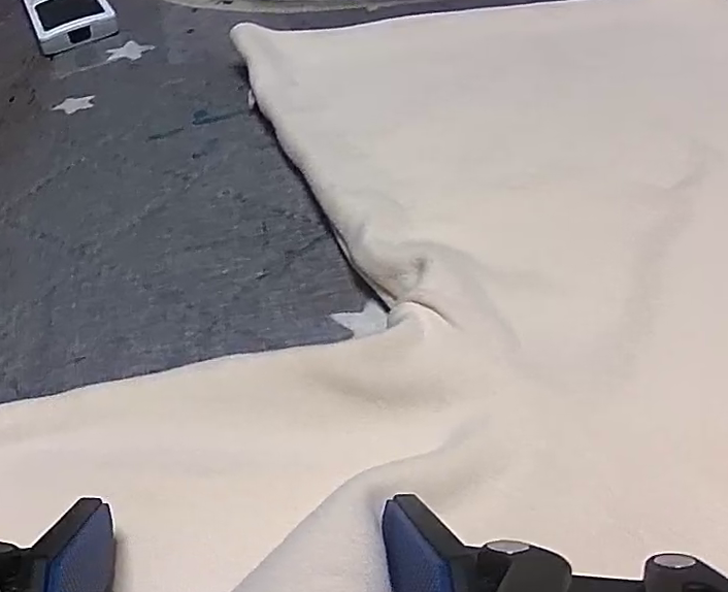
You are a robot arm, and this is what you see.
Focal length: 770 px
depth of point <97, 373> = 8.2in
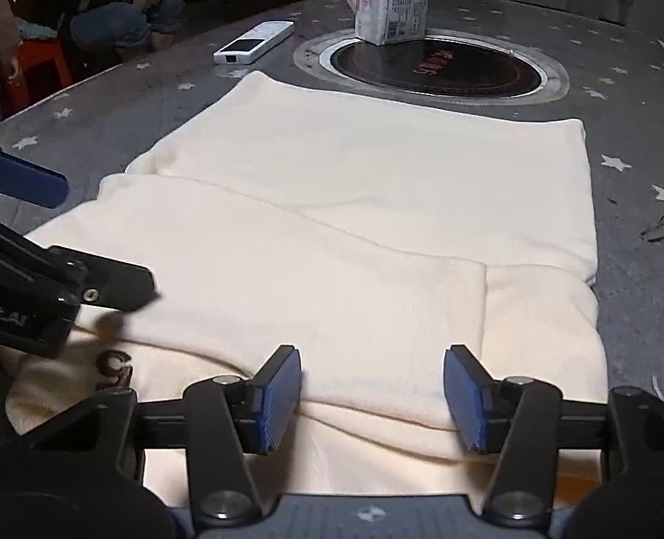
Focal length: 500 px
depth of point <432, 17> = 27.9in
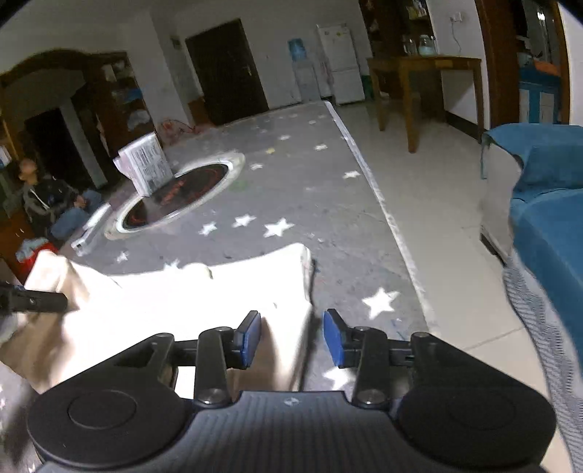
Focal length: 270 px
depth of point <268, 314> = 6.3in
